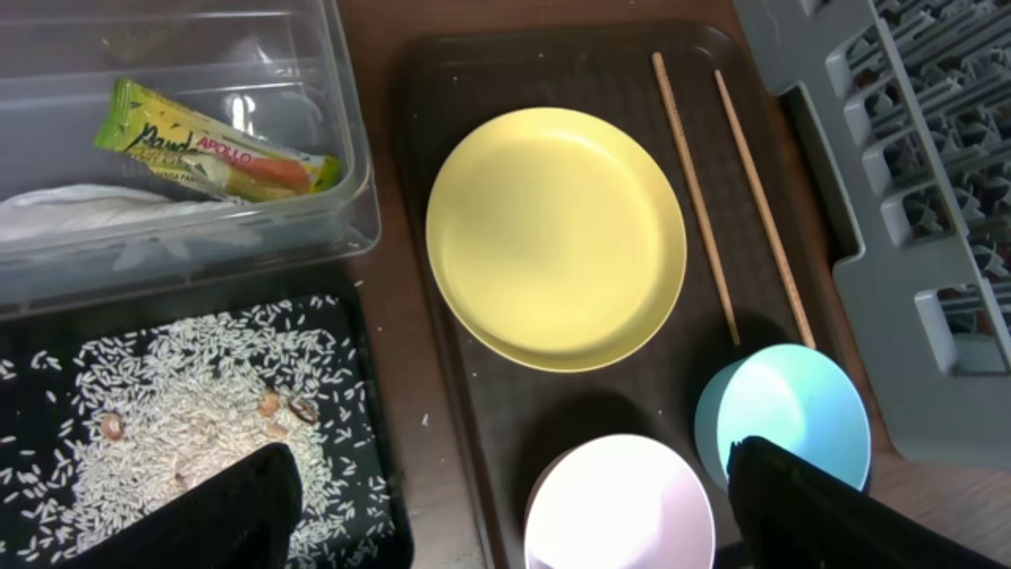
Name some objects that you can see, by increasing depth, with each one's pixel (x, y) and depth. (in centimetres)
1. white plastic bag: [71, 207], 27.3 cm
2. black tray: [33, 405], 27.8 cm
3. brown nut: [111, 427], 28.4 cm
4. yellow snack packet: [180, 144], 30.2 cm
5. brown nut: [269, 403], 30.3 cm
6. brown nut: [302, 408], 30.8 cm
7. clear plastic bin: [277, 70], 32.9 cm
8. pink cup: [615, 501], 33.5 cm
9. dark brown serving tray: [512, 421], 33.8 cm
10. gray plastic crate: [902, 109], 34.6 cm
11. yellow plate: [555, 237], 36.5 cm
12. light blue cup: [796, 399], 37.8 cm
13. wooden chopstick: [681, 144], 40.1 cm
14. wooden chopstick: [770, 226], 40.8 cm

